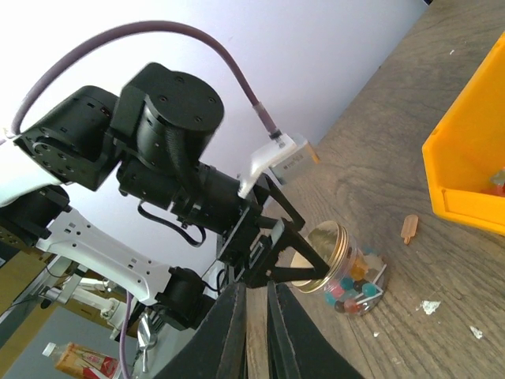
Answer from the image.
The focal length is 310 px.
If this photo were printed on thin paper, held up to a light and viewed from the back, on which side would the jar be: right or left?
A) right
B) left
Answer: B
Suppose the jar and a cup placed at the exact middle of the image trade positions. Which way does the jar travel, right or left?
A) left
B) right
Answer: A
